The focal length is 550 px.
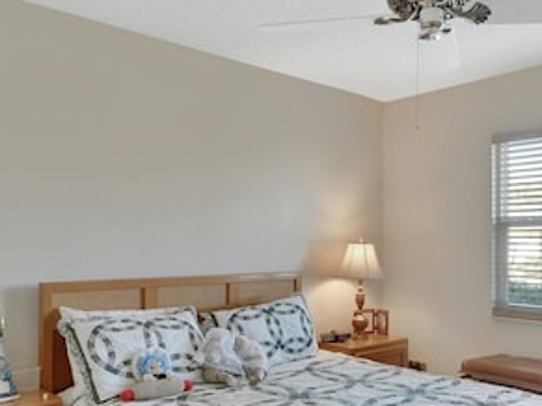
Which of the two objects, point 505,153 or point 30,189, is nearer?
point 30,189

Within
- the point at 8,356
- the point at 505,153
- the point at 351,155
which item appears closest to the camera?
the point at 8,356

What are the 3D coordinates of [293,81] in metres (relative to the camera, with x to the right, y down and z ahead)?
(0.19, -0.86, 4.08)

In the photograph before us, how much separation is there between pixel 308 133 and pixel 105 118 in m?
1.43

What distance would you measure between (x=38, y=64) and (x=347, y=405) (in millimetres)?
2309

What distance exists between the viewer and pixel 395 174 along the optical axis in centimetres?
447

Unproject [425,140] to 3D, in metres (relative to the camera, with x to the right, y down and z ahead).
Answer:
(1.23, -0.49, 4.25)

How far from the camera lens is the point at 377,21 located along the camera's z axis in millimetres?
2057

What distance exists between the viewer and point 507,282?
3573 millimetres

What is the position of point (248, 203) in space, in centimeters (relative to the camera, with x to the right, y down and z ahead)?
(-12, 2, 382)

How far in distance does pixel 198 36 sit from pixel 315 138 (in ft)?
3.82

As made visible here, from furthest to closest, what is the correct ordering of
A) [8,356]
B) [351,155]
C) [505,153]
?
[351,155], [505,153], [8,356]

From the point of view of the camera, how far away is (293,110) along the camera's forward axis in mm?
4071

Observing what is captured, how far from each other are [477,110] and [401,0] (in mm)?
2202

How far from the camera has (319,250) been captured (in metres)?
4.15

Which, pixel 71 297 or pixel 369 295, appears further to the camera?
pixel 369 295

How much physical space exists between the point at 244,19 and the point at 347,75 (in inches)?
42.9

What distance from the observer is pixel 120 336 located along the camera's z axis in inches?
110

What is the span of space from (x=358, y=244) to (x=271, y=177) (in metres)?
0.82

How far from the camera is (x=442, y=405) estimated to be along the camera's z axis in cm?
224

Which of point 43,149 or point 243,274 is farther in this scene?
point 243,274

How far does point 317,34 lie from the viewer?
3.21 meters

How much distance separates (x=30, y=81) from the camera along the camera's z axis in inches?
123
